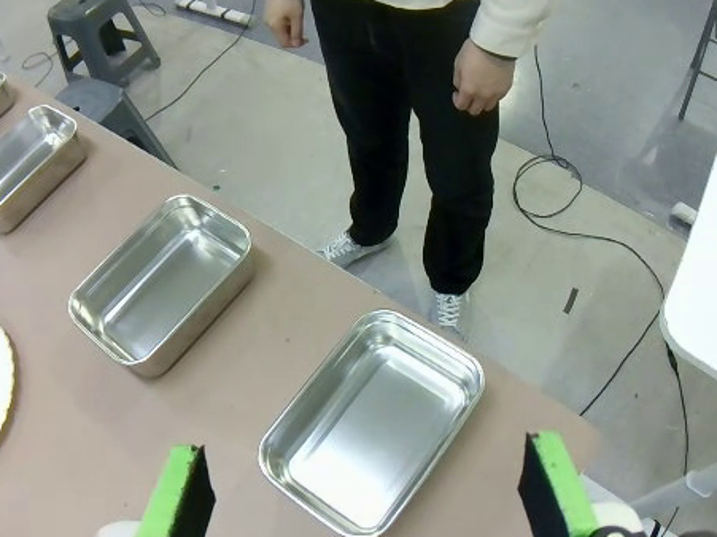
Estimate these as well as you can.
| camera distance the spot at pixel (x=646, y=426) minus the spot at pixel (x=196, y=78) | -0.92 m. |
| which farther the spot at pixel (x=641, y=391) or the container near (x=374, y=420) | The spot at pixel (x=641, y=391). |
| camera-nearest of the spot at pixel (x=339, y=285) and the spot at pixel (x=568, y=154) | The spot at pixel (x=339, y=285). |
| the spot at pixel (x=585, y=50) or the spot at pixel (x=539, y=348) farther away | The spot at pixel (x=585, y=50). |
